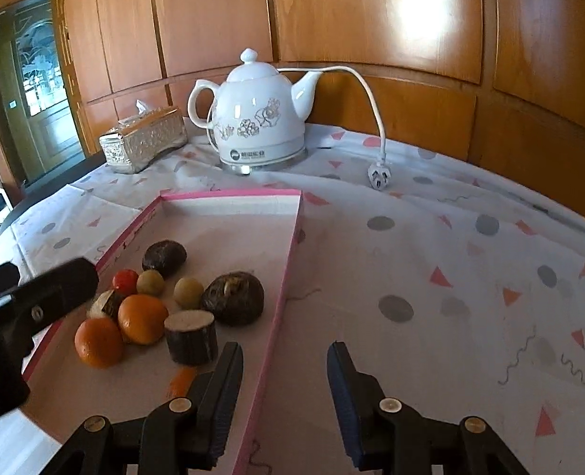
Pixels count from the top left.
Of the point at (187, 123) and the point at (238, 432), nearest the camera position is the point at (238, 432).
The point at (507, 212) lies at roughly 0.335 m from the camera.
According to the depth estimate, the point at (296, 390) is 0.166 m from the camera.
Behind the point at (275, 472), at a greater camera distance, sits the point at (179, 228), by 0.201 m.
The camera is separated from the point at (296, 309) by 0.221 m.
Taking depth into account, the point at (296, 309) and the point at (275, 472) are 0.123 m apart.
